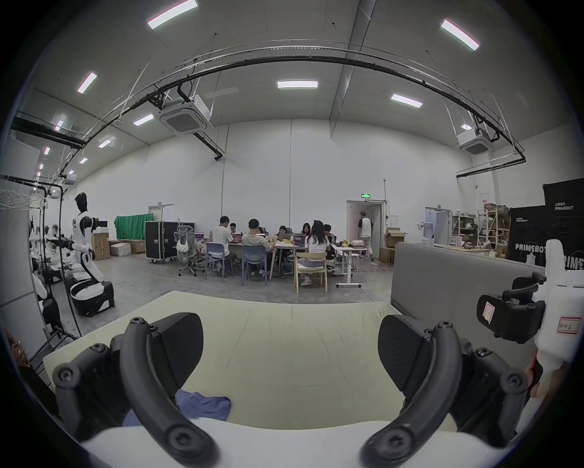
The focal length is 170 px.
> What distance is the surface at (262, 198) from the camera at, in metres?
5.96 m.
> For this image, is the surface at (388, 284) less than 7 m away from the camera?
Yes.
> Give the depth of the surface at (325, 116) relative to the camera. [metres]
5.62 m.
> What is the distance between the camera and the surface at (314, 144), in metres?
5.82 m.
